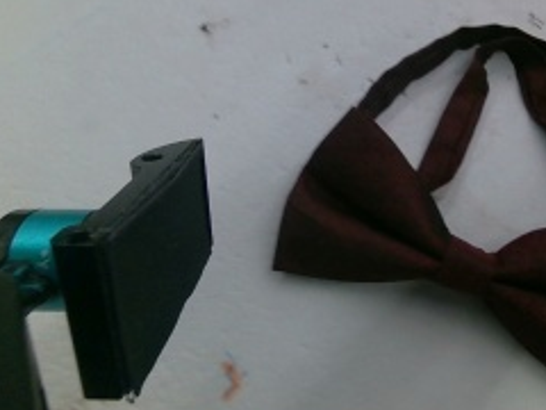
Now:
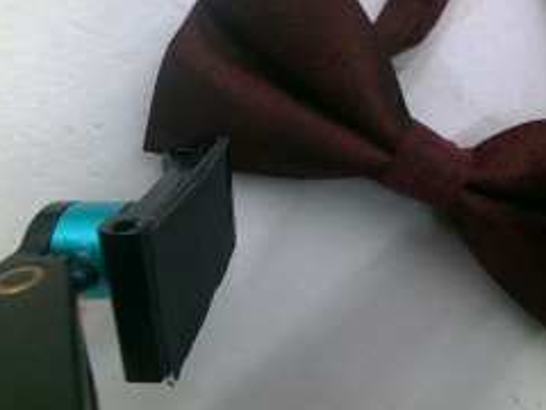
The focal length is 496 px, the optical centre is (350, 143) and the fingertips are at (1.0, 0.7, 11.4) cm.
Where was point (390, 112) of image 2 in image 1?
[436, 233]
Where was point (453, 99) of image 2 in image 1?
[480, 217]
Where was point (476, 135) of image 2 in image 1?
[498, 242]
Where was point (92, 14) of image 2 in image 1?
[228, 179]
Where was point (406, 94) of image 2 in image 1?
[444, 217]
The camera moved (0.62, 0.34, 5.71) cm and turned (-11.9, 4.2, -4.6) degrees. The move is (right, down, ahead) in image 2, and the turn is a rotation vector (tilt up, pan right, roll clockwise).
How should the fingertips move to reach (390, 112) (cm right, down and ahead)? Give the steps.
Match in image 1: (436, 233)
Lens distortion: small
Without the rotation = (436, 233) rotated by (11.9, -4.2, 4.6) degrees = (395, 134)
Disparity in y = 134 - 112 = 22 px
Pixels from centre = 134 - 143 = -9 px
Depth = (focal length * move down - pixels from centre * move ahead) / disparity = (496 * 0.34 - (-9) * 5.71) / 22 = (168.64 - (-51.39)) / 22 = 220.03 / 22 = 10.0 cm
Right of the camera = (x - centre x) * depth / focal length = (390 - 350) * 10.0 / 496 = 0.8 cm
Down from the camera = (y - centre y) * depth / focal length = (112 - 143) * 10.0 / 496 = -0.6 cm
From the fingertips = (right, down, depth) - fingertips = (0.8, -0.6, 10.0) - (1.0, 0.7, 11.4) = (-0.2, -1.3, -1.4) cm
Between the fingers? maybe
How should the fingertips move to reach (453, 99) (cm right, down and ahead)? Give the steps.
Match in image 1: (480, 217)
Lens distortion: small
Without the rotation = (480, 217) rotated by (11.9, -4.2, 4.6) degrees = (438, 122)
Disparity in y = 122 - 99 = 23 px
Pixels from centre = 122 - 143 = -21 px
Depth = (focal length * move down - pixels from centre * move ahead) / disparity = (496 * 0.34 - (-21) * 5.71) / 23 = (168.64 - (-119.91)) / 23 = 288.55 / 23 = 12.5 cm
Right of the camera = (x - centre x) * depth / focal length = (453 - 350) * 12.5 / 496 = 2.6 cm
Down from the camera = (y - centre y) * depth / focal length = (99 - 143) * 12.5 / 496 = -1.1 cm
From the fingertips = (right, down, depth) - fingertips = (2.6, -1.1, 12.5) - (1.0, 0.7, 11.4) = (1.6, -1.8, 1.1) cm
Between the fingers? no
